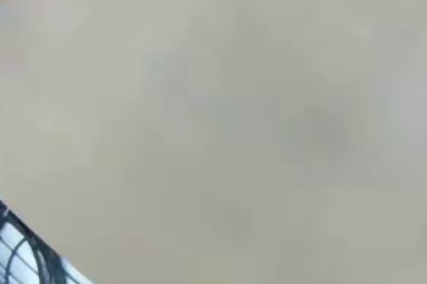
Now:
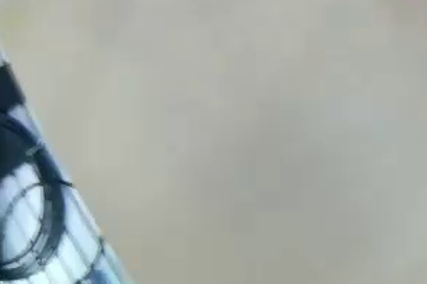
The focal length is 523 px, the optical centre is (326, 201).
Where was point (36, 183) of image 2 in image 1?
[22, 240]
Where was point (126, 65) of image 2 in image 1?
[59, 108]
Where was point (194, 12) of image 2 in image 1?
[109, 28]
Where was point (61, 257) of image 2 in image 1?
out of view
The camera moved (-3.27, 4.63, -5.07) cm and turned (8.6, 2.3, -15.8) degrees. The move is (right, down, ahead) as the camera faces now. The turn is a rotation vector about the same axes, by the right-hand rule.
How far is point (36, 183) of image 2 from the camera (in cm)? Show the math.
Match in image 1: (22, 240)
Lens distortion: too large to triangulate
Depth ≈ 59.5 cm
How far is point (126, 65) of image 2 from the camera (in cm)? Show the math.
Match in image 1: (59, 108)
Lens distortion: too large to triangulate
Depth ≈ 45.1 cm
